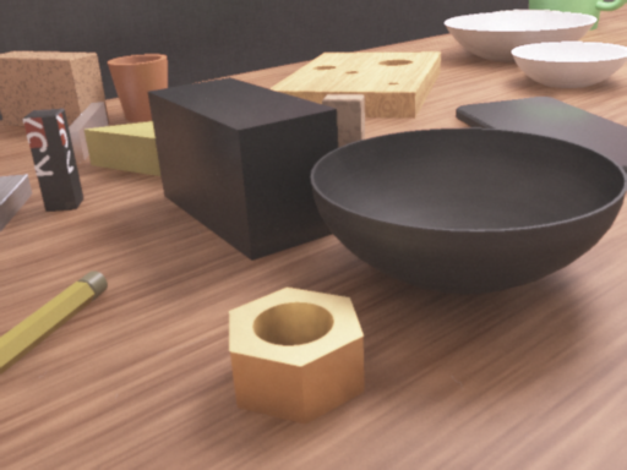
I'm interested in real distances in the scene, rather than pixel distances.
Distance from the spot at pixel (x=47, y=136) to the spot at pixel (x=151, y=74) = 7.4 inches
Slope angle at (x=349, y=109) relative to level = 90 deg
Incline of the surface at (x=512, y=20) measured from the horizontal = 57 deg
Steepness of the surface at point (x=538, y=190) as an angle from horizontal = 51 deg
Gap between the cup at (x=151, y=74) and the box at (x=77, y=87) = 0.3 inches
